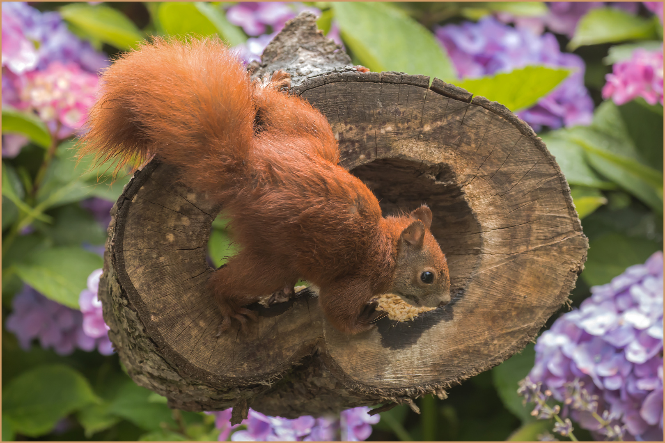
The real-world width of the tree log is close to 30.9 centimeters.
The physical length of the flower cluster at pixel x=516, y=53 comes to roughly 17.2 centimeters.
